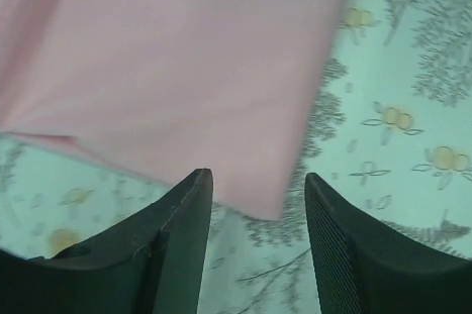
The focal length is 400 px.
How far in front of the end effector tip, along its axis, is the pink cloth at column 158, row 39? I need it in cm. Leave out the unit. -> 10.7
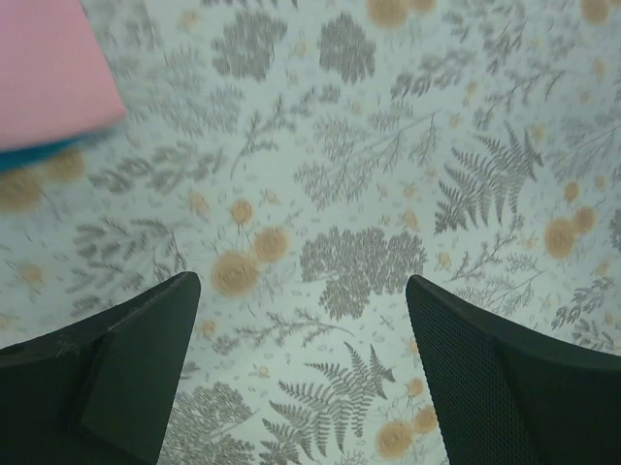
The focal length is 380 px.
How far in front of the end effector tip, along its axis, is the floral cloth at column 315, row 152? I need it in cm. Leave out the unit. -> 19.9
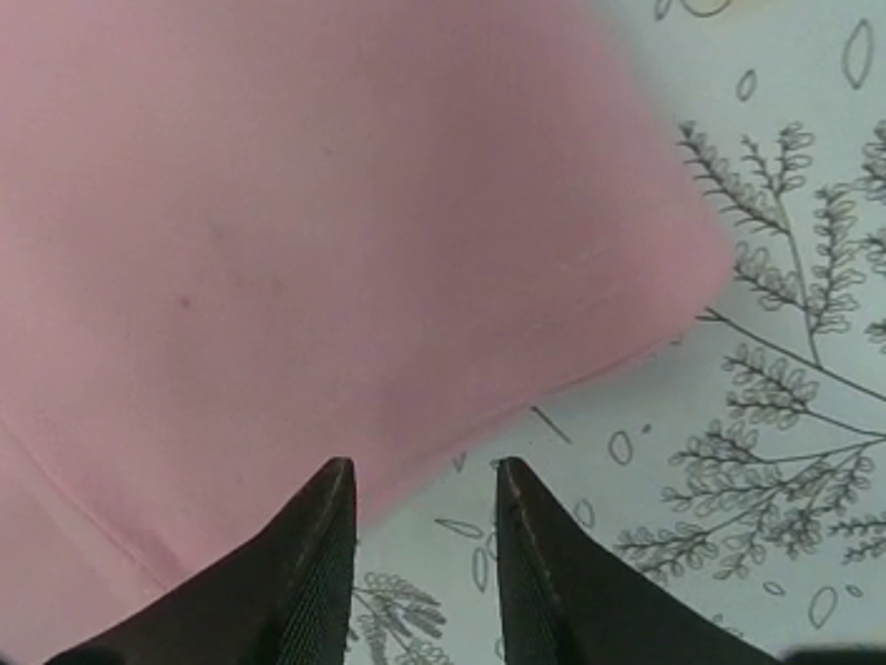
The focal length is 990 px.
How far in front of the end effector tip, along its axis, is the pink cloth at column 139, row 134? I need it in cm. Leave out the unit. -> 4.6
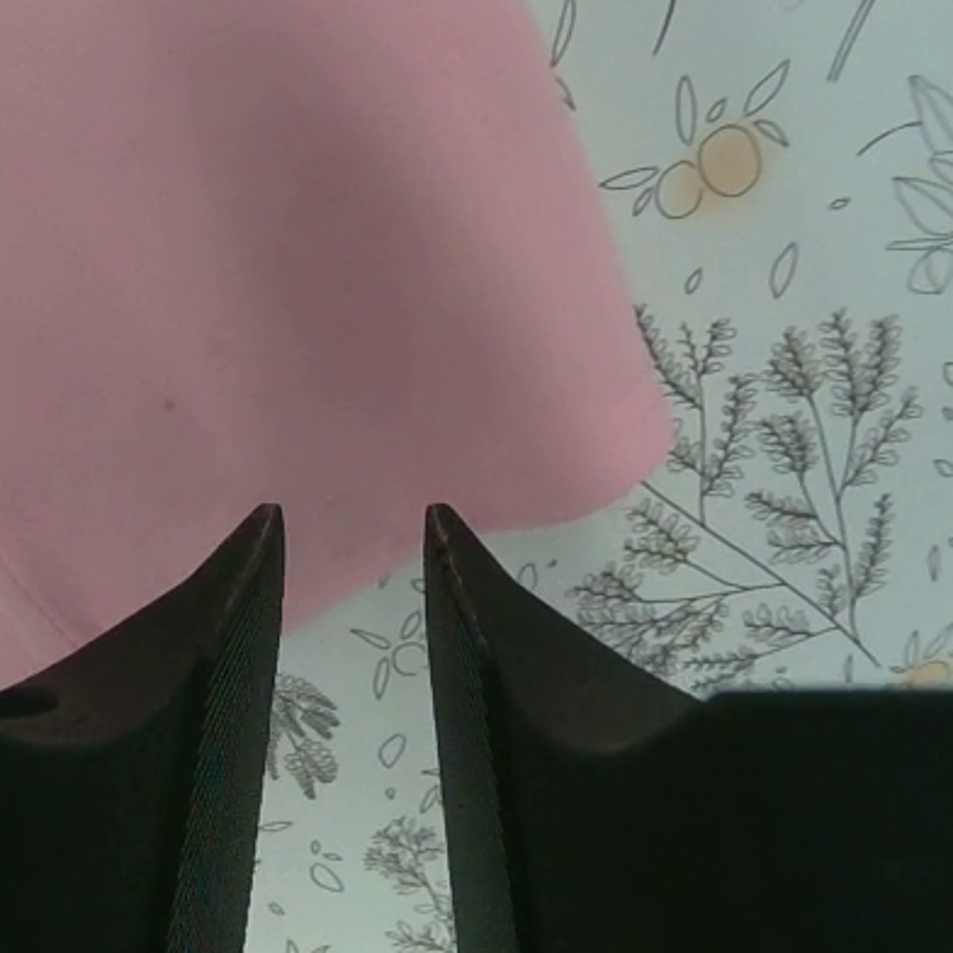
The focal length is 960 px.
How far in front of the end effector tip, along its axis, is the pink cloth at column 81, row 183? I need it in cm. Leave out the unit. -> 4.2
